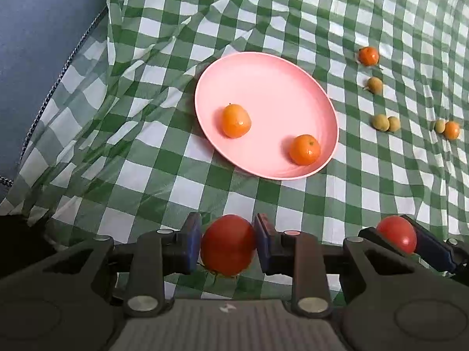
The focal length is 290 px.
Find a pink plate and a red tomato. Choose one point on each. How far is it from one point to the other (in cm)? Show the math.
Pink plate: at (276, 71), depth ≈ 41.3 cm
Red tomato: at (228, 246), depth ≈ 12.7 cm
Gap in the image plane ≈ 17.3 cm
Depth gap = 41.3 - 12.7 = 28.6 cm
Total distance = sqrt(gap in the image plane^2 + depth gap^2) = sqrt(17.3^2 + 28.6^2) = 33.4 cm
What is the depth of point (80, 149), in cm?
28.2
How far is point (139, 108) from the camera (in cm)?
34.0
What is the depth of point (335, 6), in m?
0.521
